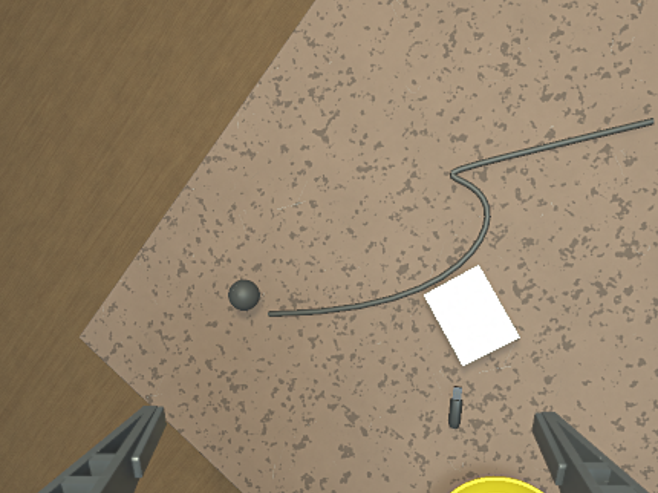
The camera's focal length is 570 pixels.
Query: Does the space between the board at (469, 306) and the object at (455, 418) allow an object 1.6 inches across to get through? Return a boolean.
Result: False
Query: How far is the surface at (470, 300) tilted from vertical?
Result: 90°.
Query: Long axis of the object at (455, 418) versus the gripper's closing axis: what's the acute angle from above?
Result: 85°.
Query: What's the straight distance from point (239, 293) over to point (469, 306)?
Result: 8.8 inches.
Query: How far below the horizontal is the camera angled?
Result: 74°.
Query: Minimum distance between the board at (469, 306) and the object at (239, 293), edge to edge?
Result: 6.6 inches.
